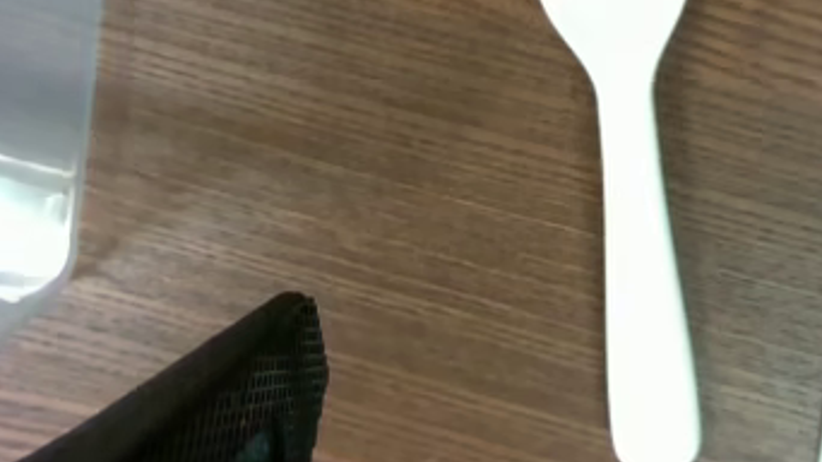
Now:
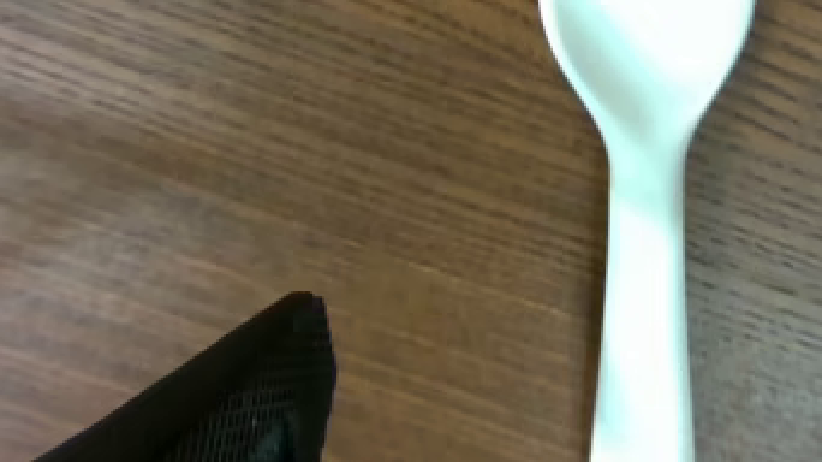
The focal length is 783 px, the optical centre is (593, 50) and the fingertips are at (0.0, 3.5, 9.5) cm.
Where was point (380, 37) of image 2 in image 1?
[421, 21]
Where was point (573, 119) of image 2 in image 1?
[569, 71]
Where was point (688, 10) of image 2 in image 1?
out of view
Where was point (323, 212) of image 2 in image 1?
[385, 163]
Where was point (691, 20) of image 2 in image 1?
out of view
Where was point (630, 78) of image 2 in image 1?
[606, 30]
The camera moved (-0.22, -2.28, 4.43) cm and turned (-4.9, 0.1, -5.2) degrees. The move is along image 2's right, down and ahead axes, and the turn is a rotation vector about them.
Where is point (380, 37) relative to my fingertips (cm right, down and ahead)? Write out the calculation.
Match in image 1: (421, 21)
Lens distortion: small
Corrected for the turn = (421, 21) rotated by (4.9, -0.1, 5.2) degrees = (425, -62)
Disparity in y = -62 - 37 = -99 px
Pixels from centre = -62 - 50 = -112 px
Depth = (focal length * move down - pixels from centre * move ahead) / disparity = (783 * (-2.28) - (-112) * 4.43) / (-99) = (-1785.24 - (-496.16)) / (-99) = -1289.08 / (-99) = 13.0 cm
Right of the camera = (x - centre x) * depth / focal length = (380 - 593) * 13.0 / 783 = -3.5 cm
Down from the camera = (y - centre y) * depth / focal length = (37 - 50) * 13.0 / 783 = -0.2 cm
From the fingertips = (right, down, depth) - fingertips = (-3.5, -0.2, 13.0) - (0.0, 3.5, 9.5) = (-3.5, -3.7, 3.5) cm
Between the fingers? no
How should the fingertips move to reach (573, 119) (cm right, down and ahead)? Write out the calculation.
Match in image 1: (569, 71)
Lens distortion: small
Corrected for the turn = (569, 71) rotated by (4.9, -0.1, 5.2) degrees = (569, 2)
Disparity in y = 2 - 119 = -117 px
Pixels from centre = 2 - 50 = -48 px
Depth = (focal length * move down - pixels from centre * move ahead) / disparity = (783 * (-2.28) - (-48) * 4.43) / (-117) = (-1785.24 - (-212.64)) / (-117) = -1572.6 / (-117) = 13.4 cm
Right of the camera = (x - centre x) * depth / focal length = (573 - 593) * 13.4 / 783 = -0.3 cm
Down from the camera = (y - centre y) * depth / focal length = (119 - 50) * 13.4 / 783 = 1.2 cm
From the fingertips = (right, down, depth) - fingertips = (-0.3, 1.2, 13.4) - (0.0, 3.5, 9.5) = (-0.3, -2.3, 3.9) cm
Between the fingers? no
